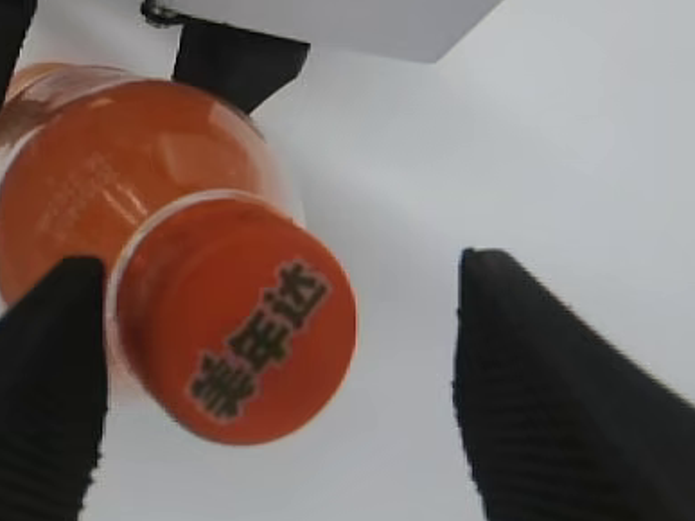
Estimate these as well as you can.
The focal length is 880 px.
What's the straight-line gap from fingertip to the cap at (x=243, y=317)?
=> 1.4 centimetres
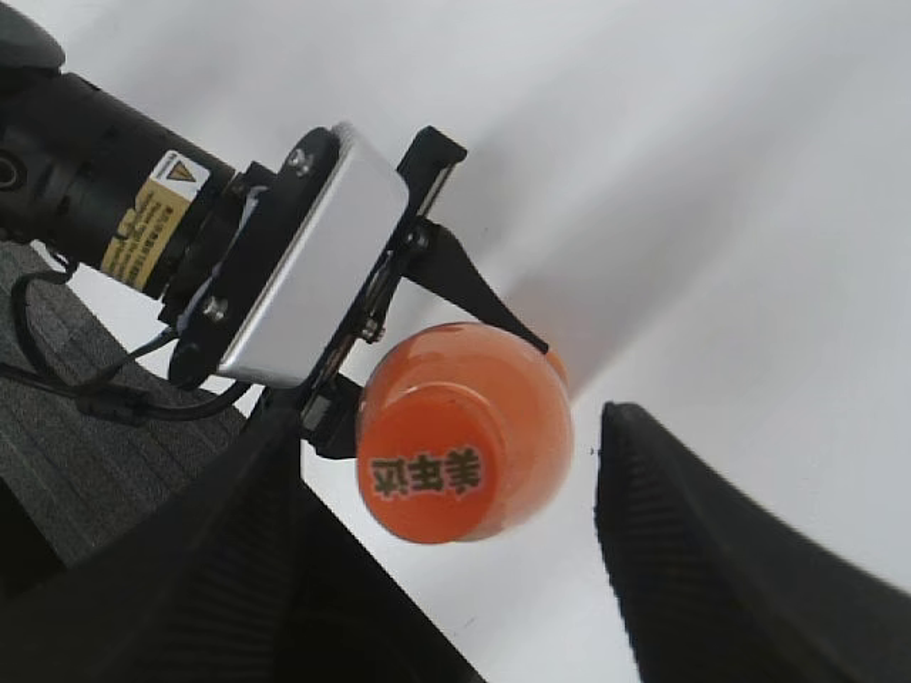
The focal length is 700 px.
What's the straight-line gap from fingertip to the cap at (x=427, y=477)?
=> 1.5 centimetres
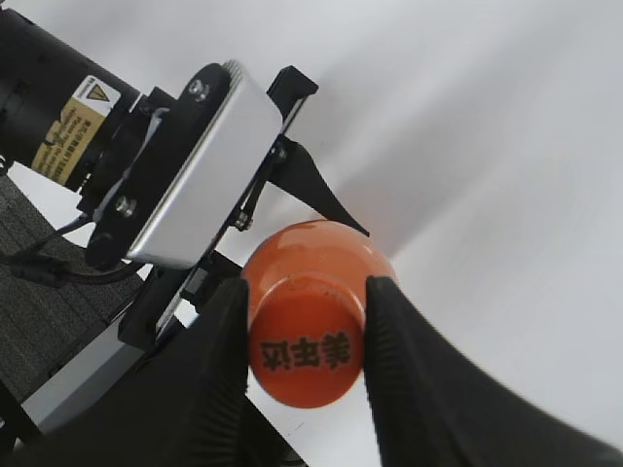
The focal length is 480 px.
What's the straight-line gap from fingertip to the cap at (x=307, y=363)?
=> 1.2 centimetres
